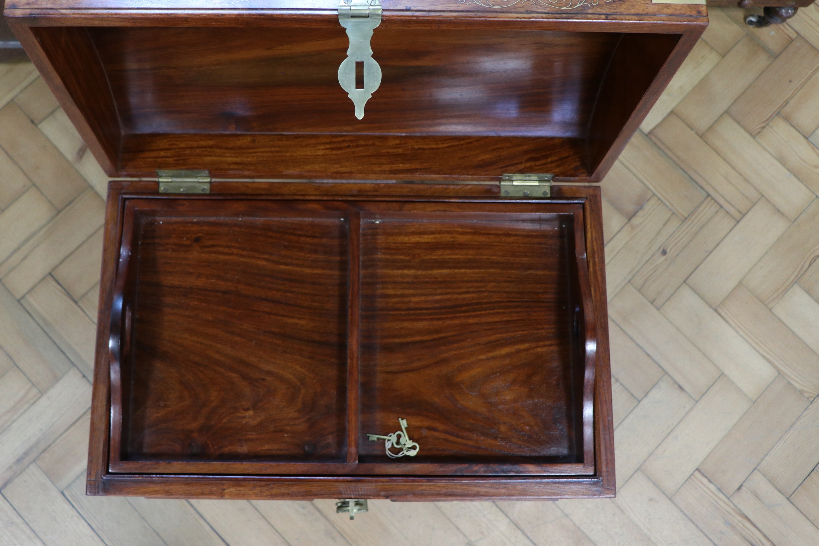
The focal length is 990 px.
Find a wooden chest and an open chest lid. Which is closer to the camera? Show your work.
Wooden chest: at (352, 216), depth ~ 114.4 cm
Open chest lid: at (356, 62), depth ~ 99.9 cm
Compare the depths: 99.9 < 114.4
Closer to the camera: open chest lid
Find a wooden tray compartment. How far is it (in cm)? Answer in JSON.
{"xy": [351, 335], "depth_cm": 111.8}
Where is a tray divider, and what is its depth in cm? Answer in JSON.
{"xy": [355, 331], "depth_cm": 111.9}
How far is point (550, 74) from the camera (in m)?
1.104
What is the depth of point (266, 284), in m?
1.167
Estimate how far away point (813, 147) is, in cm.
144.1
